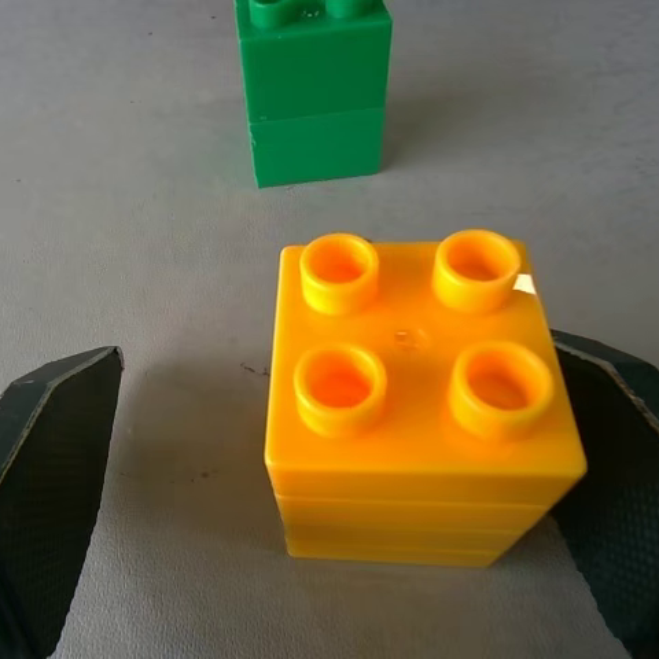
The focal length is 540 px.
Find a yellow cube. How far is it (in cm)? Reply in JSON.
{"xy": [415, 411], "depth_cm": 6.4}
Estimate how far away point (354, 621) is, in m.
0.080
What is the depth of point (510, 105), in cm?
14.4
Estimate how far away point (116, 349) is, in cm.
10.1
